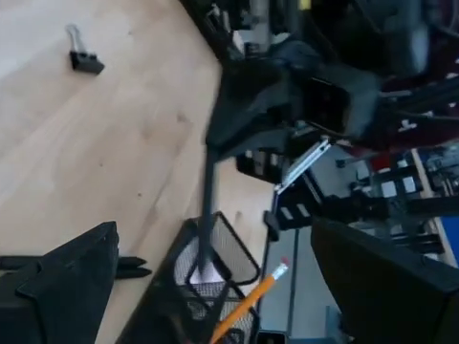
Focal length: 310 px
From the look of it, the black clip at (x=82, y=59) is 12.5 inches from the camera.
The side-to-side move that centers the gripper on the black clip at (x=82, y=59) is 4.6 inches to the left.
From the hand camera's perspective, the black clip at (x=82, y=59) is offset from the gripper centerline by 2.3 inches up.
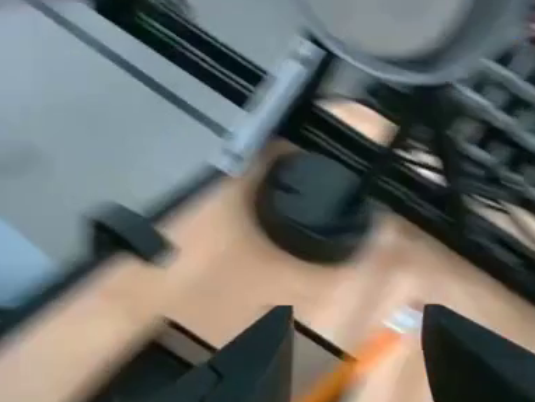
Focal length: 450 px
From the look of it, the leaning pencil at (x=346, y=377) is 8.6 inches from the camera.
From the hand camera's perspective, the leaning pencil at (x=346, y=377) is offset from the gripper centerline by 3.2 inches down.
